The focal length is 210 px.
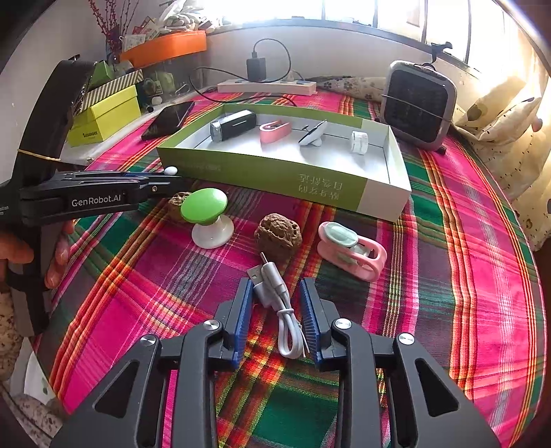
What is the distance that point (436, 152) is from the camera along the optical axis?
258mm

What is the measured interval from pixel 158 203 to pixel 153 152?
0.131m

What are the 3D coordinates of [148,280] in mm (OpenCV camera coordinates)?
(-91, 35, 132)

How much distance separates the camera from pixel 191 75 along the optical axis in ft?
1.649

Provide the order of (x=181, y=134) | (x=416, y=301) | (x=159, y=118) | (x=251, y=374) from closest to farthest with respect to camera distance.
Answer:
1. (x=251, y=374)
2. (x=416, y=301)
3. (x=181, y=134)
4. (x=159, y=118)

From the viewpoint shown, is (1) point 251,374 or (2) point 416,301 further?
(2) point 416,301

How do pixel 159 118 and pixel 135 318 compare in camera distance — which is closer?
pixel 135 318

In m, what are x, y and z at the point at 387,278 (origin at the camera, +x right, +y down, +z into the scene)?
(0.079, 0.033, 0.130)

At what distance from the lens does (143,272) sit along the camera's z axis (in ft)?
0.445

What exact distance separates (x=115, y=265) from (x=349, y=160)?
25.4 centimetres

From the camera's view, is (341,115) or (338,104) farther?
(338,104)

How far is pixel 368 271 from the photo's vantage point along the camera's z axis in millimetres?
124

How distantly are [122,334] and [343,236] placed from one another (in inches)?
6.36

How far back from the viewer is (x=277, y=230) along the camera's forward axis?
129mm

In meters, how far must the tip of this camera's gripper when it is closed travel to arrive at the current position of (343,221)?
0.077

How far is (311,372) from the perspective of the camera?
3.73 inches

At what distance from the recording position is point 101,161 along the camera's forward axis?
271 millimetres

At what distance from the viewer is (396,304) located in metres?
0.116

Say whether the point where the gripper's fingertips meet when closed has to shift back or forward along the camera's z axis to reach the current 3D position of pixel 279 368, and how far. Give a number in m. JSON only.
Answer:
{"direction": "back", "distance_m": 0.033}

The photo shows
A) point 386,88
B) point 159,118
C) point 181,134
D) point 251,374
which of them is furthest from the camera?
point 159,118

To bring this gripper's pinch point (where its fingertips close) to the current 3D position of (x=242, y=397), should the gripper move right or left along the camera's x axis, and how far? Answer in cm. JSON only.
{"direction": "left", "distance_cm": 1.8}

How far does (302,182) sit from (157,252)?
0.127m

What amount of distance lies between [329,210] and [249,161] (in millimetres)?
76

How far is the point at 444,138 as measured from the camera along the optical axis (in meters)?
0.220

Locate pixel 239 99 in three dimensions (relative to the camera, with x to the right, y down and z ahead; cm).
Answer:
(-7.6, -29.4, 40.5)

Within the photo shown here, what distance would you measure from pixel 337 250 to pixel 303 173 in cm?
6.4

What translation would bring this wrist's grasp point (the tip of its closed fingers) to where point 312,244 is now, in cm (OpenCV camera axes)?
(2.7, -2.7, 2.1)
